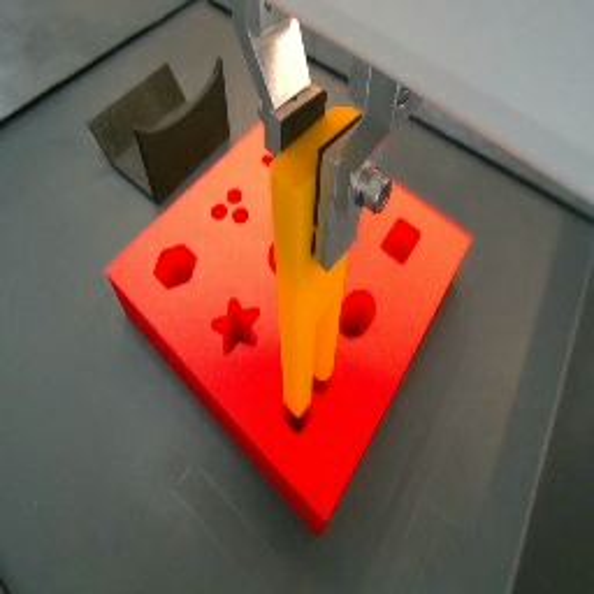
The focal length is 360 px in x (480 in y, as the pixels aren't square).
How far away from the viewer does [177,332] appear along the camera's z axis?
27.6cm

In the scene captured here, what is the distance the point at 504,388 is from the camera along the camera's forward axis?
1.037 ft

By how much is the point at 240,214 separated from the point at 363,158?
0.240 m

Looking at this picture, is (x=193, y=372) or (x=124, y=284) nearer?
(x=193, y=372)

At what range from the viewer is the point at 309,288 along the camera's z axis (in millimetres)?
153

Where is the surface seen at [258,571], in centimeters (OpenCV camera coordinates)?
(-2.2, 14.3, 25.2)

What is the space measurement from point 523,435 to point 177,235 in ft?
1.045

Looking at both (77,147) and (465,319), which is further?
(77,147)

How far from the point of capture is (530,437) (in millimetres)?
298

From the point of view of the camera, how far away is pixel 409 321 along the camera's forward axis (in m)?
0.285

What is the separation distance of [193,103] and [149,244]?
143 millimetres

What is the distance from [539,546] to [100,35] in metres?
0.663

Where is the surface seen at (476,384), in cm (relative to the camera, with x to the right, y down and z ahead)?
(16.4, 5.6, 31.7)

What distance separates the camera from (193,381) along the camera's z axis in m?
0.279

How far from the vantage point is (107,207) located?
394 mm

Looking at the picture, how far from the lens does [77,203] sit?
0.396 meters

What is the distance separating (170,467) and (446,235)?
0.905 ft

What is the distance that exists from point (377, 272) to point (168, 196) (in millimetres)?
241

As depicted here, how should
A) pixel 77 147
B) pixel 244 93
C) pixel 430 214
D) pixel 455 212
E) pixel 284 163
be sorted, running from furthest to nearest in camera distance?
pixel 244 93, pixel 77 147, pixel 455 212, pixel 430 214, pixel 284 163

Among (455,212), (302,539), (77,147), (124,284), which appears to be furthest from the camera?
(77,147)

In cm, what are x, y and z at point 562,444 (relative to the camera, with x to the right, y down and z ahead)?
(21.4, 8.5, 28.3)

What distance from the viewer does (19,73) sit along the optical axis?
458mm

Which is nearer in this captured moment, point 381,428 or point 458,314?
point 381,428
